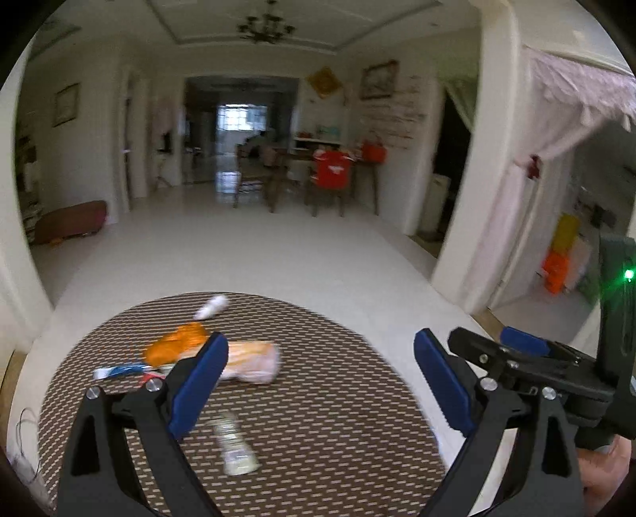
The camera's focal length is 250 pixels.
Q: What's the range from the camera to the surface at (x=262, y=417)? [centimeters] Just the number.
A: 24.1
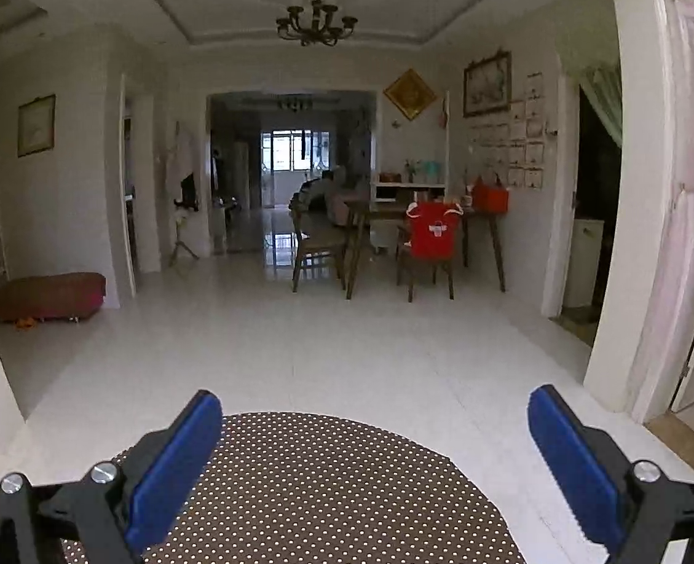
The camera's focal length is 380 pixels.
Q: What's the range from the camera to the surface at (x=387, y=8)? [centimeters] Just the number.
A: 300.0
